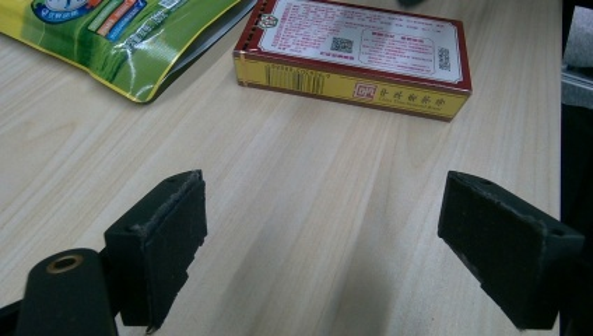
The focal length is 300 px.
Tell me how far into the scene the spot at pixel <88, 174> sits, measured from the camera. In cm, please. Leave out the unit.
14.4
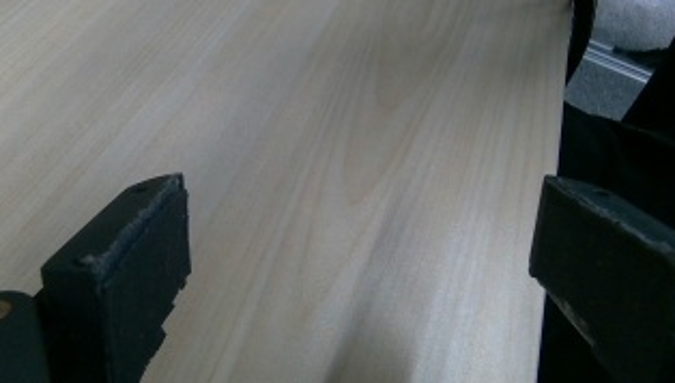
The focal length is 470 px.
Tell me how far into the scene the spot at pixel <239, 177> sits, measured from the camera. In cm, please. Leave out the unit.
15.2
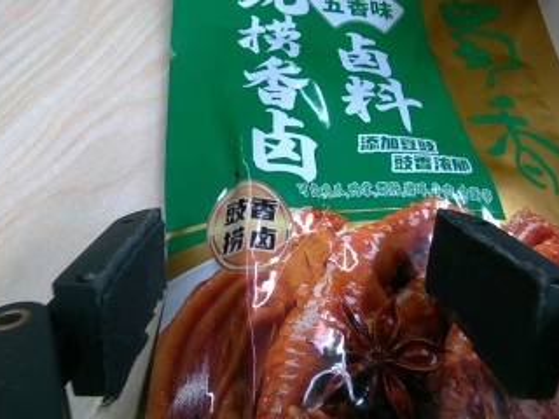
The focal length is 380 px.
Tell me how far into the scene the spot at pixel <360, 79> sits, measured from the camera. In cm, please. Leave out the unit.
13.8
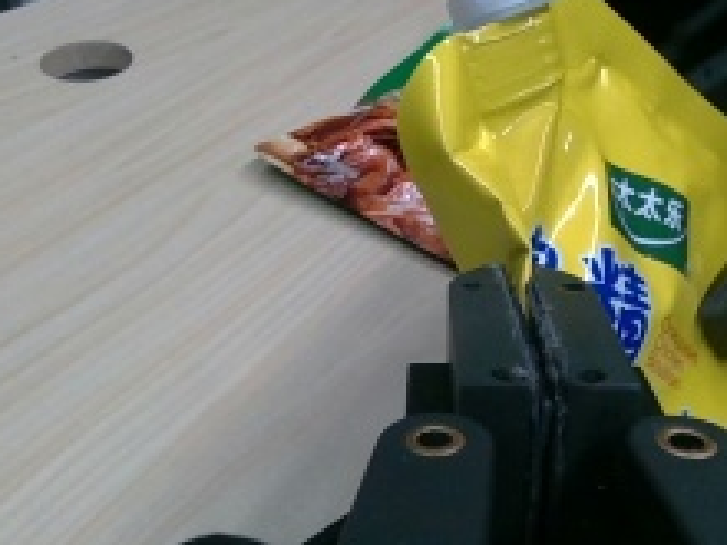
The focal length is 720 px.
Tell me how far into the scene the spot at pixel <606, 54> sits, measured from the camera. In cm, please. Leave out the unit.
15.7
